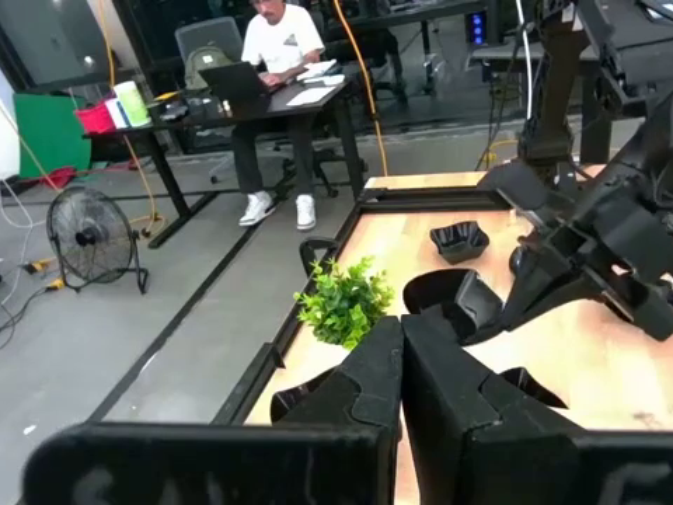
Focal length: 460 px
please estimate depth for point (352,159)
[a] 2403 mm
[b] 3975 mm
[a] 2403 mm
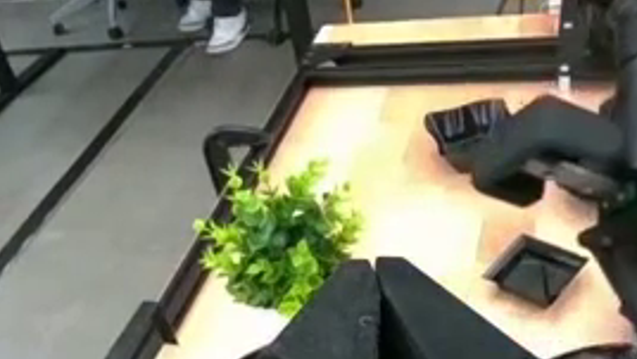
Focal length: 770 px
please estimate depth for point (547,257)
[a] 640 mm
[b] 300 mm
[a] 640 mm
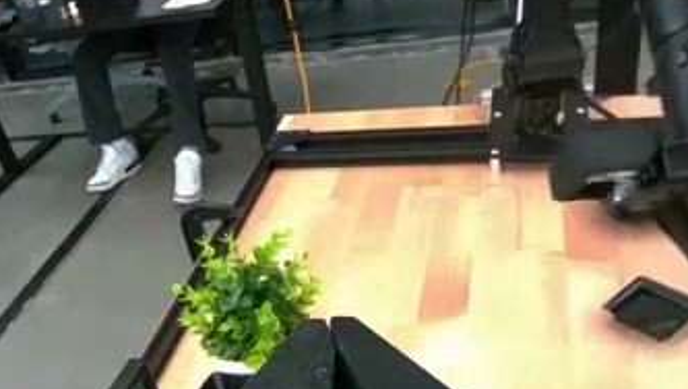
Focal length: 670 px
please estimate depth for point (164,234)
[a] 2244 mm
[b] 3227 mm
[a] 2244 mm
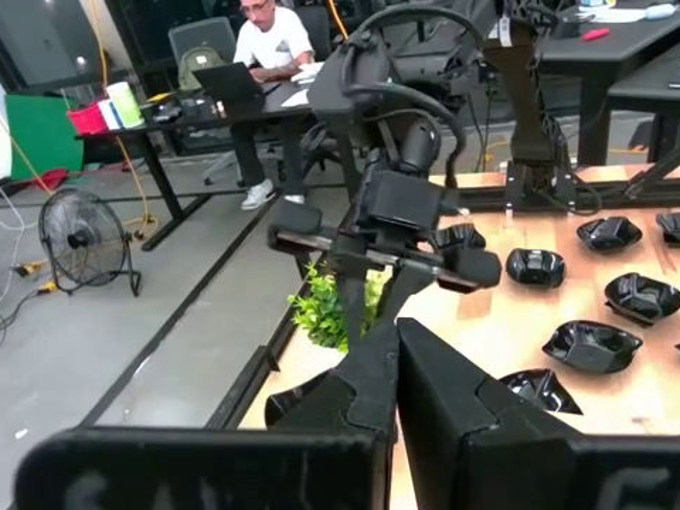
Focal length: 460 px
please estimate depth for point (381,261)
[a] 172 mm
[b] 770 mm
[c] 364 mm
[c] 364 mm
